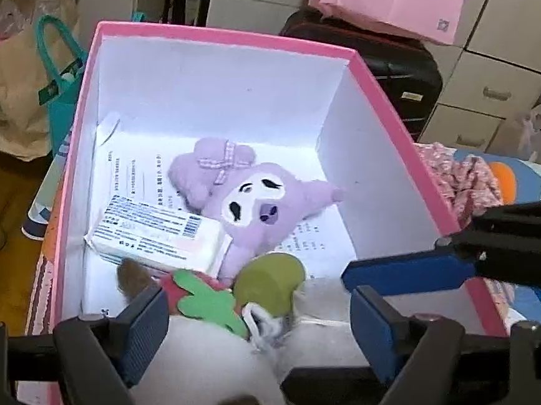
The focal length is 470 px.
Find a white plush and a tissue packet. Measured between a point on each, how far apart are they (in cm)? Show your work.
White plush: at (200, 382), depth ~ 19.2 cm
Tissue packet: at (156, 232), depth ~ 29.0 cm
Gap in the image plane ~ 6.9 cm
Depth gap = 29.0 - 19.2 = 9.8 cm
Straight-line distance = sqrt(gap in the image plane**2 + depth gap**2) = sqrt(6.9**2 + 9.8**2) = 12.0 cm
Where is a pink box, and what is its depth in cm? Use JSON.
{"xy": [225, 36], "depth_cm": 33.3}
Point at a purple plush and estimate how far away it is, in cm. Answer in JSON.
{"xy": [263, 207], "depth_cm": 31.6}
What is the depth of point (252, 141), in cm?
41.1
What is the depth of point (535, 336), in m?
0.085
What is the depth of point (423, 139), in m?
1.345
